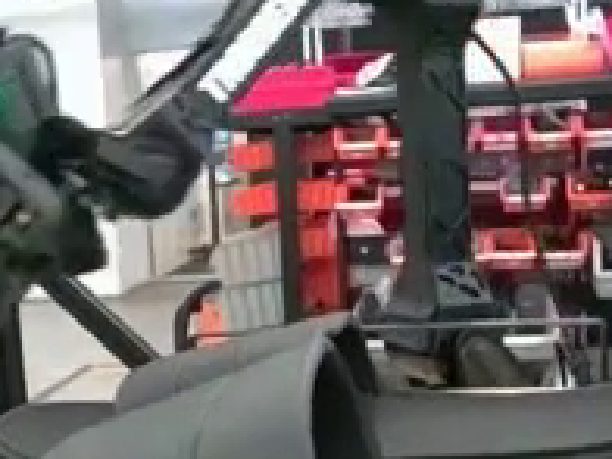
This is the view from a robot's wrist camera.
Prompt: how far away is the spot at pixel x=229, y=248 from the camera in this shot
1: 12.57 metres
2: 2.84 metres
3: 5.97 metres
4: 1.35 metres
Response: 2

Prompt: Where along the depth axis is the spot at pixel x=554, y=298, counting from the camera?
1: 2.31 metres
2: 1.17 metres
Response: 1

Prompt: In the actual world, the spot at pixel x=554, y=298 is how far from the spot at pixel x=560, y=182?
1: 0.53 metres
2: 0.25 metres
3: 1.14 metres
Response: 2

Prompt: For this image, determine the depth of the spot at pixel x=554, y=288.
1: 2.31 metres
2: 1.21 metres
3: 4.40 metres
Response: 1

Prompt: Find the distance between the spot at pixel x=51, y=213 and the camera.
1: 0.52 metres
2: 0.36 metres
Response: 1

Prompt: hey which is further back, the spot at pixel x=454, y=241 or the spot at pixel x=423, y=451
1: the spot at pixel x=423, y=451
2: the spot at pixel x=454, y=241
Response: 2

